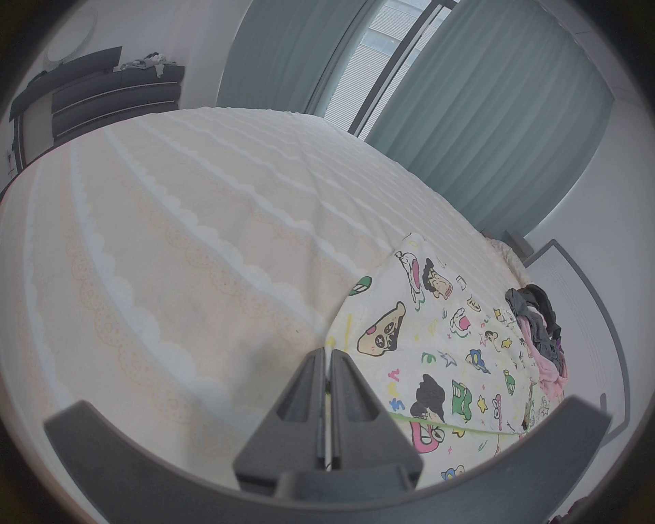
<question>In this picture, how far from the camera is pixel (x=200, y=381)?</question>
<answer>roughly 7.1 centimeters</answer>
<question>What's the distance from my viewpoint to pixel (x=305, y=135)?</question>
<answer>roughly 46.7 centimeters</answer>
<question>what is distance of pixel (x=181, y=329) to the camera</question>
<answer>roughly 8.2 centimeters</answer>
<question>What is the depth value of pixel (x=220, y=289)?</question>
<answer>roughly 10.8 centimeters</answer>
<question>Tell me the distance from the viewpoint to pixel (x=265, y=289).</question>
<answer>roughly 12.4 centimeters</answer>
<question>What's the front-to-back distance from pixel (x=476, y=290) to pixel (x=484, y=206), relative to the camera?</question>
<answer>roughly 83.0 centimeters</answer>
